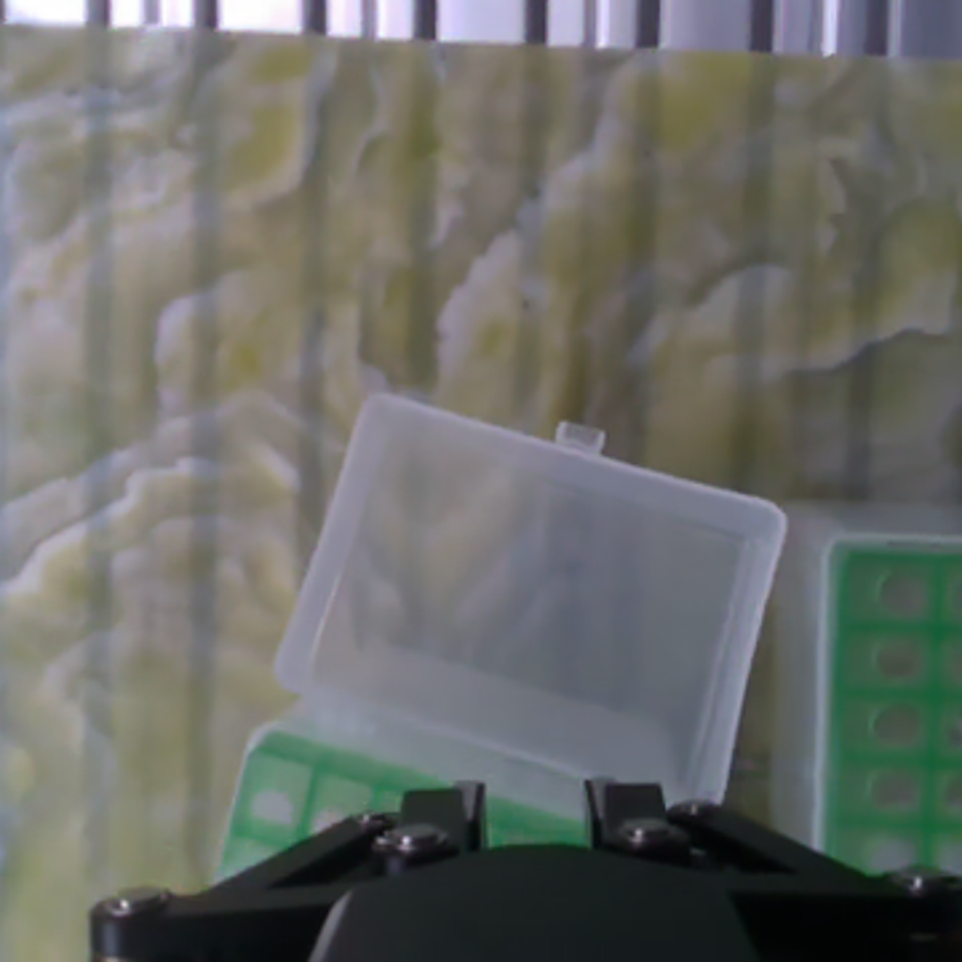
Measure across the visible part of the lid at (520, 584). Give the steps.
Actual span ≈ 16.2 cm
Edges: (327, 524), (748, 655)
Apparent span = sqrt((748 - 327)^2 + (655 - 524)^2) = 441 px
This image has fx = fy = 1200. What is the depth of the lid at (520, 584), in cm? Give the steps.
Depth = focal length * actual span / apparent span = 1200 * 16.2 / 441 = 44.1 cm
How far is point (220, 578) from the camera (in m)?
0.451
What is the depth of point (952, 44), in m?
0.422
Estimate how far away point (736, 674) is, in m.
0.439
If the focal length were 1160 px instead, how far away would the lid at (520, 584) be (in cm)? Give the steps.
Depth = focal length * actual span / apparent span = 1160 * 16.2 / 441 = 42.6 cm
